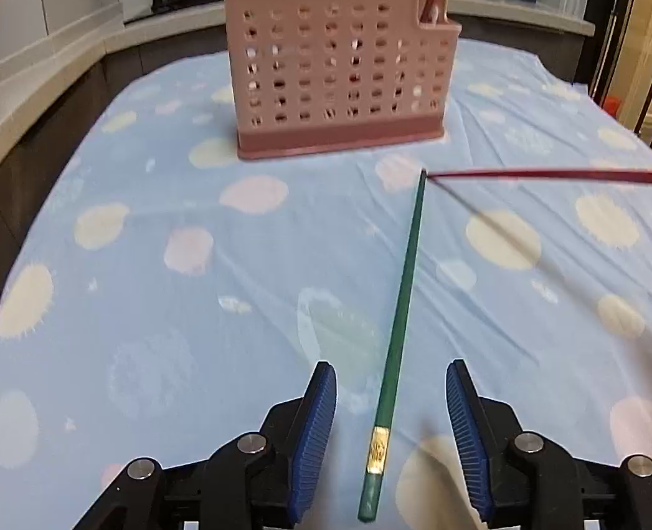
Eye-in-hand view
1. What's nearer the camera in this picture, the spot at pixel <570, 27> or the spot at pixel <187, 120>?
The spot at pixel <187, 120>, I think.
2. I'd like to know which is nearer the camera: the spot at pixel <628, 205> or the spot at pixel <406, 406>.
The spot at pixel <406, 406> is nearer.
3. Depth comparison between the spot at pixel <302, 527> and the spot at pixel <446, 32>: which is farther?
Farther: the spot at pixel <446, 32>
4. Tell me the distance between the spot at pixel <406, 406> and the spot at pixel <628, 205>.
It's about 27.4 centimeters.
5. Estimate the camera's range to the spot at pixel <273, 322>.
Around 19.4 centimeters.
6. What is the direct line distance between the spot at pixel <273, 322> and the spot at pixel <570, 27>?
Close to 117.7 centimeters.
